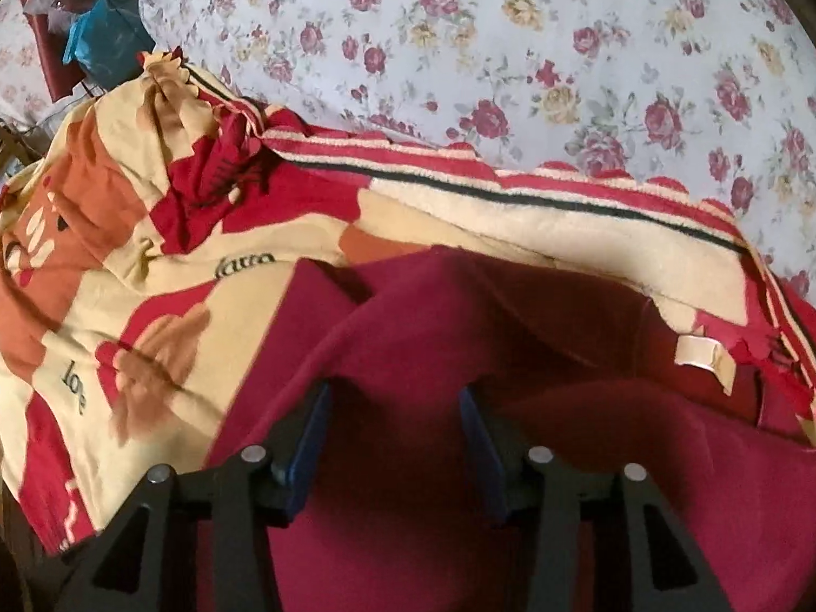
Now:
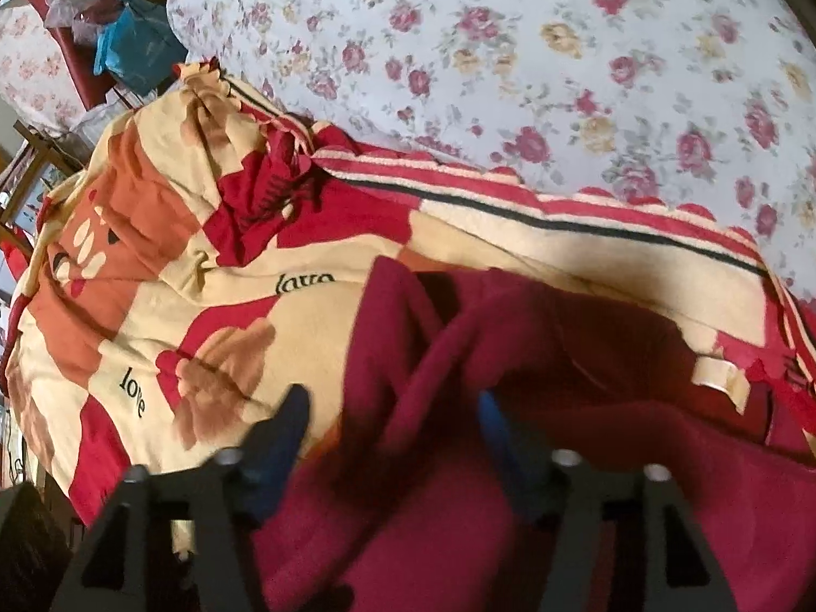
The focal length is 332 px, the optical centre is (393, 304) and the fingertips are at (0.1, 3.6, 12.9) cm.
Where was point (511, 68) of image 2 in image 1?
[470, 42]
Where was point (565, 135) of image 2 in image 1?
[525, 108]
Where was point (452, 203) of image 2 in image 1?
[404, 180]
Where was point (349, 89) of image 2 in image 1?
[304, 70]
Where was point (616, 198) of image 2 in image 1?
[581, 172]
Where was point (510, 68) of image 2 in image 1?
[468, 42]
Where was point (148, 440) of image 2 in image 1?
[87, 439]
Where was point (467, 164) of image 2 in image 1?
[421, 142]
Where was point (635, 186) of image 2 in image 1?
[600, 159]
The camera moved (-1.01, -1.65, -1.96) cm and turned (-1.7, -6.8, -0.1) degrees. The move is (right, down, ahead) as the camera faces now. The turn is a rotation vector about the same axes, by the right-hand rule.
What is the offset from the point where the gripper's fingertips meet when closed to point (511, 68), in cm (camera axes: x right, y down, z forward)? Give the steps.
Match in image 1: (470, 42)
Lens distortion: too large to triangulate
Estimated depth ≈ 16.4 cm
Right of the camera ≈ 7.6 cm
Down from the camera ≈ -15.2 cm
From the fingertips = (right, down, depth) − fingertips = (7.6, -15.2, 16.4) − (0.1, 3.6, 12.9) = (7.5, -18.8, 3.5) cm
Between the fingers? no
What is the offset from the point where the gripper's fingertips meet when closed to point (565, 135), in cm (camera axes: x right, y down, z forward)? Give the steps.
Match in image 1: (525, 108)
Lens distortion: too large to triangulate
Estimated depth ≈ 16.8 cm
Right of the camera ≈ 10.9 cm
Down from the camera ≈ -10.6 cm
From the fingertips = (right, down, depth) − fingertips = (10.9, -10.6, 16.8) − (0.1, 3.6, 12.9) = (10.8, -14.2, 3.9) cm
Between the fingers? no
